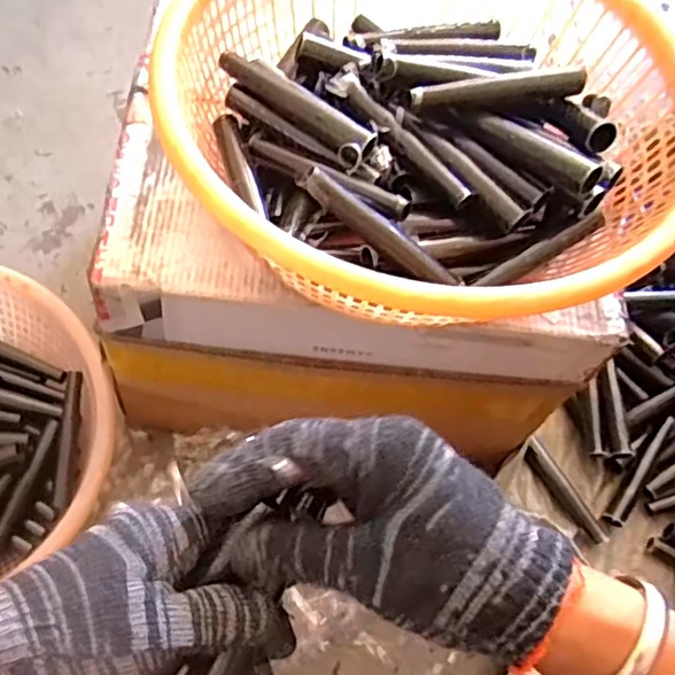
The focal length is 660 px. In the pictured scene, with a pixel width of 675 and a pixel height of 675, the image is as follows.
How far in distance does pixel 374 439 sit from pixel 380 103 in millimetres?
401

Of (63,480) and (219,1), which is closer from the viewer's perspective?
(219,1)

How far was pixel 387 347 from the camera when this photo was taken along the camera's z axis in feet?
1.97

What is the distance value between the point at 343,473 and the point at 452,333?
353 mm

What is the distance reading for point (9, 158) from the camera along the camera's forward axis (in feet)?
3.07

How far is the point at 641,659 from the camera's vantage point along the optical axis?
9.73 inches

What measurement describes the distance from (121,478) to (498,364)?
1.373ft

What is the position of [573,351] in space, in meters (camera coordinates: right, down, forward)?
(0.193, 0.015, 0.595)

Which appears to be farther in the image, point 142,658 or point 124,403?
point 124,403

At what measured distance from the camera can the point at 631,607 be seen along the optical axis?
0.816 feet

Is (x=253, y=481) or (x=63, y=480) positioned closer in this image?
(x=253, y=481)

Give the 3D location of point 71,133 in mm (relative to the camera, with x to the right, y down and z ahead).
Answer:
(-403, -306, 978)

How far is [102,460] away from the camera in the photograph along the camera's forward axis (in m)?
0.64

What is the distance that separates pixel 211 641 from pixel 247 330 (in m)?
0.38

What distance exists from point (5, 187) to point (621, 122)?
770 millimetres

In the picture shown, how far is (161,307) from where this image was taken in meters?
0.56

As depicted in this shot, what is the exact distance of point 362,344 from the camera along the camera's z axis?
0.60 meters

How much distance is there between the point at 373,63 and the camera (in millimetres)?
576

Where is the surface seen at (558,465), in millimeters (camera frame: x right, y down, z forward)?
(261, 158, 843)

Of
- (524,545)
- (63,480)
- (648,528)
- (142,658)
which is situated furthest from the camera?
(648,528)

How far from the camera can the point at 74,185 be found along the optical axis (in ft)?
3.05

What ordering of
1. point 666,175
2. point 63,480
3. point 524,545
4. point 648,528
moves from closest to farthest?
point 524,545
point 666,175
point 63,480
point 648,528

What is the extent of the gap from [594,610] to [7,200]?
91.3cm
